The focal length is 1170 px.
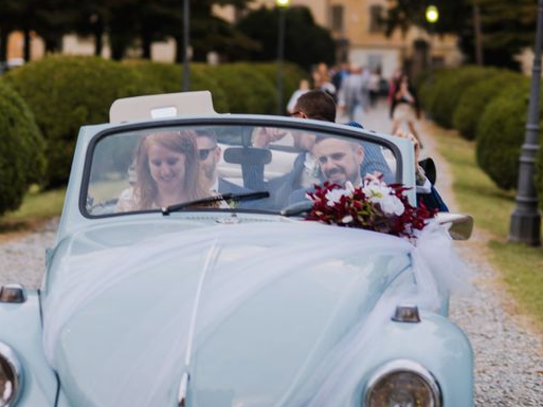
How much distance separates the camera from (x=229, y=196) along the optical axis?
5127 mm

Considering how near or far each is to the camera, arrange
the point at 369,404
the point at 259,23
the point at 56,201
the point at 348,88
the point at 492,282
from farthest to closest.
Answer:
the point at 259,23
the point at 348,88
the point at 56,201
the point at 492,282
the point at 369,404

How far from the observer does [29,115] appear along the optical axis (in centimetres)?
1458

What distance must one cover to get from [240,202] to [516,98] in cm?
1620

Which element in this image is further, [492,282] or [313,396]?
[492,282]

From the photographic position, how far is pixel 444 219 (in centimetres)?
541

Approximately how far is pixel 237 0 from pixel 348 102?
7639 mm

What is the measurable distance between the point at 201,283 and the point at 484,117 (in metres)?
18.0

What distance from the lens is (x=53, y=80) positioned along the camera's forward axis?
19.5m

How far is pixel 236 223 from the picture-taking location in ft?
15.9

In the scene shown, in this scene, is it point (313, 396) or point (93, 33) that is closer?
point (313, 396)

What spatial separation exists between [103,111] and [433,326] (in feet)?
52.7

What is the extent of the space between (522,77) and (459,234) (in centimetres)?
2703

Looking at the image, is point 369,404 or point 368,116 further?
point 368,116

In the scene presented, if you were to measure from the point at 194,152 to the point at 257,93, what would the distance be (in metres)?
30.8

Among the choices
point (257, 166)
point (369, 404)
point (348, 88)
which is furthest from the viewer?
point (348, 88)

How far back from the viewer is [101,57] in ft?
70.1

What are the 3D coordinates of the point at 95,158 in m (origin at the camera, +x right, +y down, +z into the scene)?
(-0.80, -0.21, 5.33)

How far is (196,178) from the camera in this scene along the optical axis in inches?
207

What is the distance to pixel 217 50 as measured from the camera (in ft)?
158

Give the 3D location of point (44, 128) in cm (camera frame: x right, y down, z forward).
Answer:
(-377, -125, 1938)

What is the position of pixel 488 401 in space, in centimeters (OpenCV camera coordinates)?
(125, 114, 677)

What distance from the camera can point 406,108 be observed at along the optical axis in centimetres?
2430
